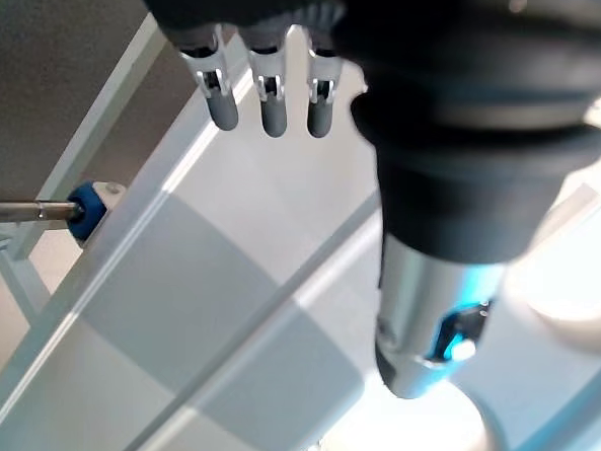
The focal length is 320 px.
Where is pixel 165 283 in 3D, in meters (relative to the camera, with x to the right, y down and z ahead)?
(-0.105, 0.045, 0.246)

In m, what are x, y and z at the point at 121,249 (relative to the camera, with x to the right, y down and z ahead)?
(-0.149, 0.020, 0.266)

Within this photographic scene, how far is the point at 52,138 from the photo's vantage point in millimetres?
619

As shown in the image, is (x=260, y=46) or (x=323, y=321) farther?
(x=323, y=321)

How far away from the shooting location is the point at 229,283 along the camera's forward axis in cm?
22.5

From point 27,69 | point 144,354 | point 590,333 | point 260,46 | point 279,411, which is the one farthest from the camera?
point 27,69

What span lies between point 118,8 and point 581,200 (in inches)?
27.93

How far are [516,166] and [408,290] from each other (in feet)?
0.114

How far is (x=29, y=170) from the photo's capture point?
62.9 cm

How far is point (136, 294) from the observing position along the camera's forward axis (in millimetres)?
257

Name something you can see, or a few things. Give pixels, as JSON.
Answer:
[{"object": "blue-tipped rod", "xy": [82, 207]}]

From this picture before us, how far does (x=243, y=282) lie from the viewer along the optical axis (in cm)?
22.0

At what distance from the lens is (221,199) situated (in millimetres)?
236

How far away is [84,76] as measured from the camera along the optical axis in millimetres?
593

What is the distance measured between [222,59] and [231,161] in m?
0.113

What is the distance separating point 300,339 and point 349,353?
0.105 ft

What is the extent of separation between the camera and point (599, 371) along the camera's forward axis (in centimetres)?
14.5

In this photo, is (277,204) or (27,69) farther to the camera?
(27,69)
